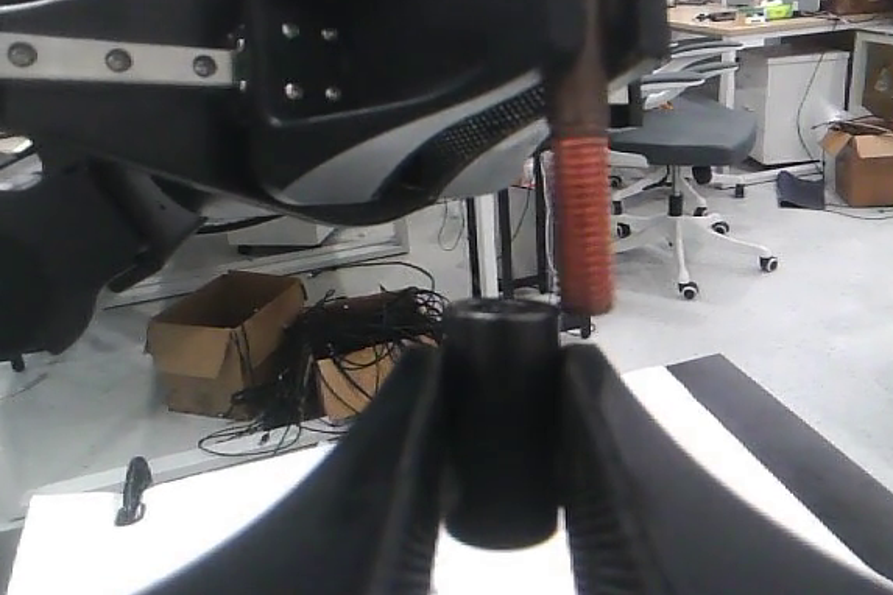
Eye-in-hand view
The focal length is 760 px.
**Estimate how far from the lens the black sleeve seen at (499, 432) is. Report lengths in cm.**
10.6

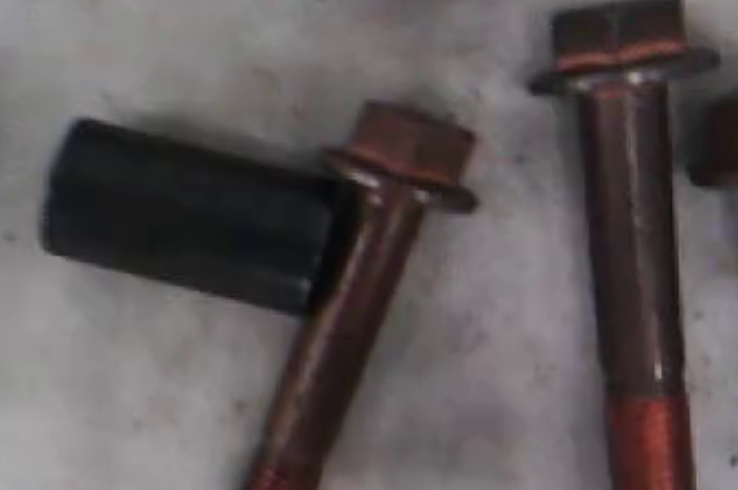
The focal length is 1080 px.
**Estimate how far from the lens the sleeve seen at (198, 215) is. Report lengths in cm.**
12.7

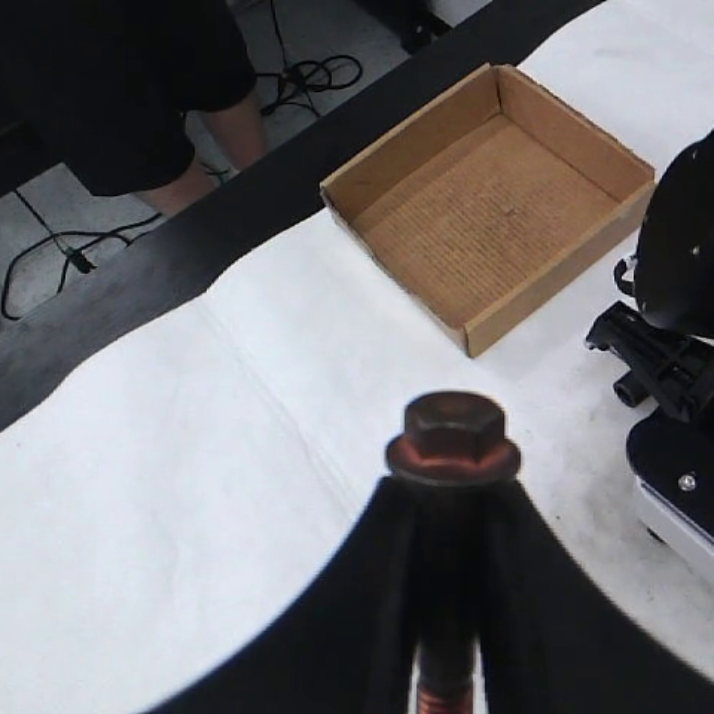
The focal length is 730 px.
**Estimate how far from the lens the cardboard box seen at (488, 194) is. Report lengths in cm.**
50.7

